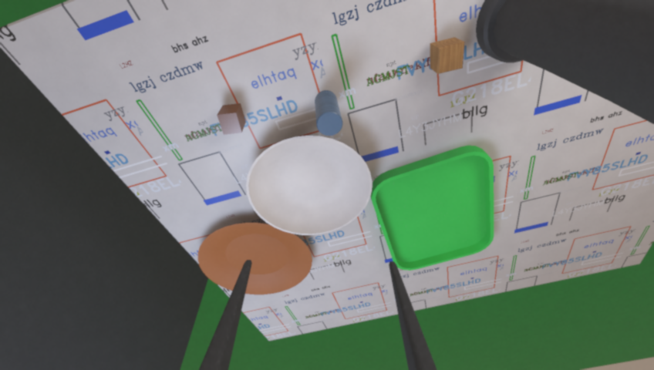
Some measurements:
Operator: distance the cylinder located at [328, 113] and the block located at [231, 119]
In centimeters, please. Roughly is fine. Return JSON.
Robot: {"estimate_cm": 12}
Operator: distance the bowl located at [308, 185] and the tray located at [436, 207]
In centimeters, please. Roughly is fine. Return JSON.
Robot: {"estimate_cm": 22}
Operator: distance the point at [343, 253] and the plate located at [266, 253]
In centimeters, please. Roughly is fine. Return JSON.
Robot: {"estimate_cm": 14}
